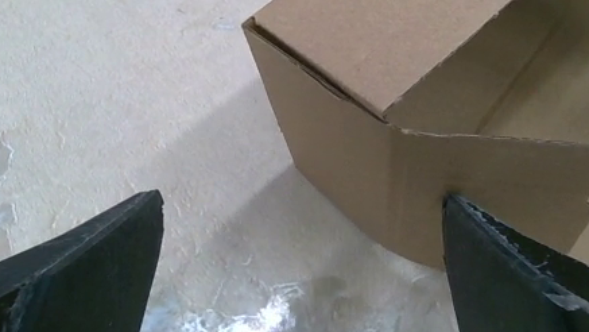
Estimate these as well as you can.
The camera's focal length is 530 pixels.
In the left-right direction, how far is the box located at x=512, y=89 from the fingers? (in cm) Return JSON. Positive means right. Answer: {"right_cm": 9.6}
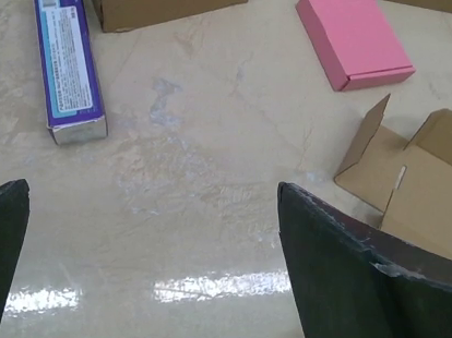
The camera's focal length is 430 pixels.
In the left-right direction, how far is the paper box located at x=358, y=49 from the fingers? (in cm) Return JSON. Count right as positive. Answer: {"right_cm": 20.9}
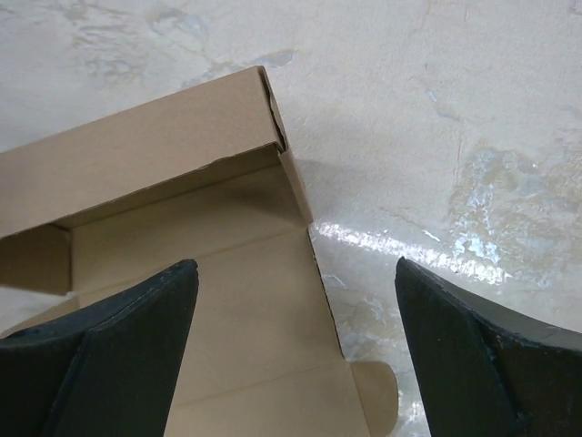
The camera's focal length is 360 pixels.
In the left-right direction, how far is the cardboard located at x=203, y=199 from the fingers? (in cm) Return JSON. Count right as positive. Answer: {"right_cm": -6.7}
